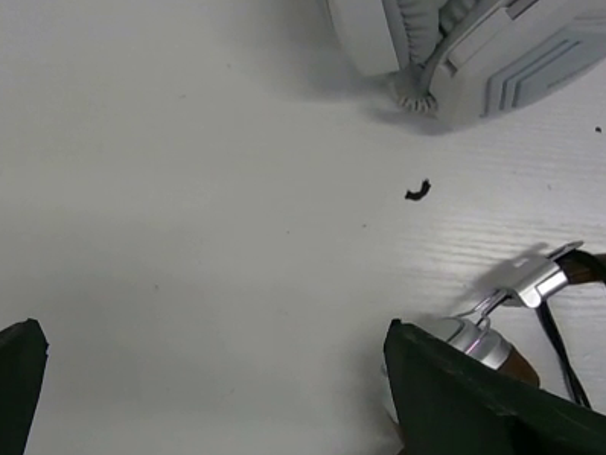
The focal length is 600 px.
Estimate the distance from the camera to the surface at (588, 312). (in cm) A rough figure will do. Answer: 35 cm
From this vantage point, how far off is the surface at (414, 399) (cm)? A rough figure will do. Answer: 13 cm
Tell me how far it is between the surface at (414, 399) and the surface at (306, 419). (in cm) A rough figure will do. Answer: 25 cm
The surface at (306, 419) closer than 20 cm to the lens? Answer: no
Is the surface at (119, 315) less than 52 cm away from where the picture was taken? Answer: yes
